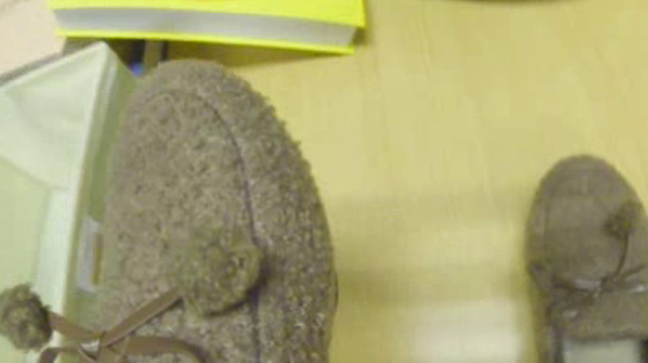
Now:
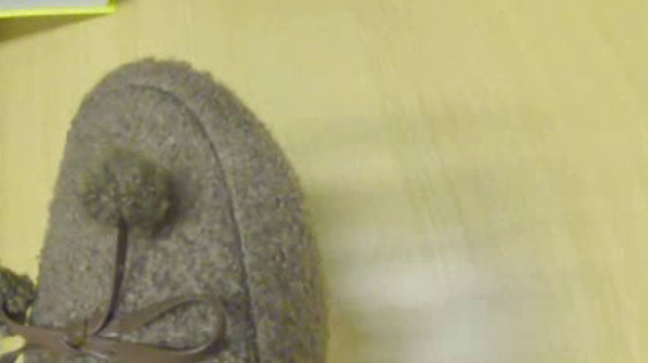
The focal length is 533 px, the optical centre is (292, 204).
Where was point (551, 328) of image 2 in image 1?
out of view
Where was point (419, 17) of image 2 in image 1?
[637, 85]
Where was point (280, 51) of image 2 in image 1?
[520, 106]
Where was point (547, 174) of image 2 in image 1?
out of view
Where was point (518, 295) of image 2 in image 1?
out of view
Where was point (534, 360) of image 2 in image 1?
out of view
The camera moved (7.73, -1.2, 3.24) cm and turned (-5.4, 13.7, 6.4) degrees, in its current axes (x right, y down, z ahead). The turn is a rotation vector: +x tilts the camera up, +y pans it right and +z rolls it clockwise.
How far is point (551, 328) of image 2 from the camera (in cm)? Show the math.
In image 1: out of view, so can't triangulate
Depth by eye ≈ 28.2 cm
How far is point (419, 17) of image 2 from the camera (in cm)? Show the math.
In image 1: (637, 85)
Lens distortion: too large to triangulate
Depth by eye ≈ 36.2 cm
